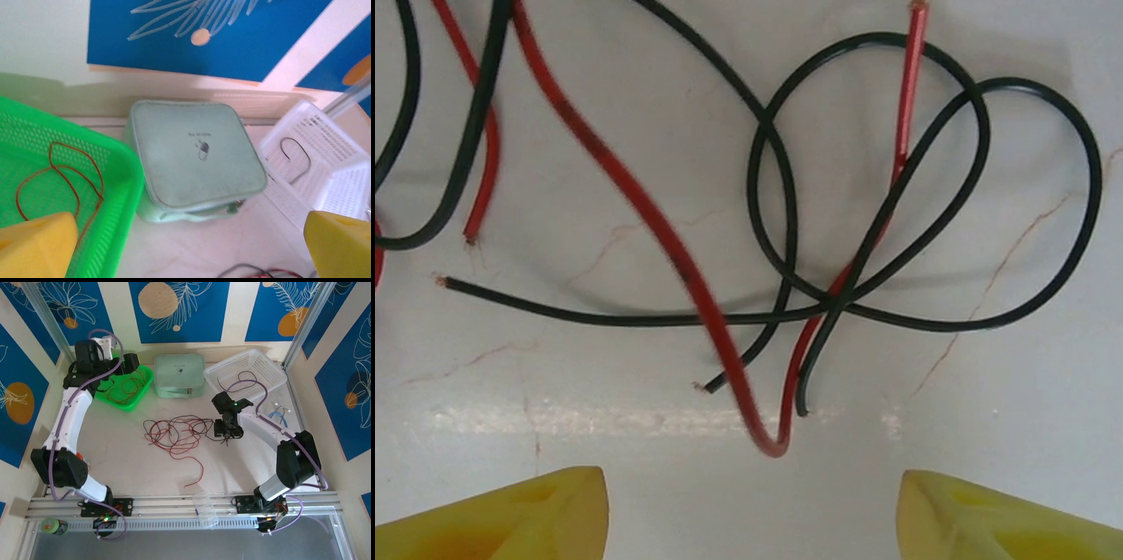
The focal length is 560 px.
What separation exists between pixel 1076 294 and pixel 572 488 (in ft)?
0.499

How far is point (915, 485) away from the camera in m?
0.085

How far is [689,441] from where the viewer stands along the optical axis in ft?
0.572

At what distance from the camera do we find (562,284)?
16.1 cm

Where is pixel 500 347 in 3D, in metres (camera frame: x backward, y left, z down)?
(-0.165, 0.075, 0.020)

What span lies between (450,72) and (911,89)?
4.79 inches

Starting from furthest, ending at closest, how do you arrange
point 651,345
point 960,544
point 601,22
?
point 651,345 → point 601,22 → point 960,544

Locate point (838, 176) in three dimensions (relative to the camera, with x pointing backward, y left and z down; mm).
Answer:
(-155, -25, -29)

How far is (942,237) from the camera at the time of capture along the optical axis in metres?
0.160

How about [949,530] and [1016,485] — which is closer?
[949,530]

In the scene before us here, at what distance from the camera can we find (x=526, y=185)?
154mm

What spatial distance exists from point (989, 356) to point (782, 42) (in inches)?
4.32

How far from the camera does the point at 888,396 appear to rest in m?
0.172

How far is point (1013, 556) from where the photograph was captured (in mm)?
70

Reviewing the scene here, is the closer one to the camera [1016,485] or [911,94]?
[911,94]

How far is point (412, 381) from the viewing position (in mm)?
167

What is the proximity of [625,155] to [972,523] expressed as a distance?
122mm

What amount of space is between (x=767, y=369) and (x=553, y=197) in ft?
0.262

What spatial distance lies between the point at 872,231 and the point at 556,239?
0.292 ft

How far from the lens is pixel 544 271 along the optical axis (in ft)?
0.525

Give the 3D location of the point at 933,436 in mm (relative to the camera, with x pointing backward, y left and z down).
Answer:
(-176, -59, 50)

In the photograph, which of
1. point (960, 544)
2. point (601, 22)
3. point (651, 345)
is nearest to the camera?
point (960, 544)
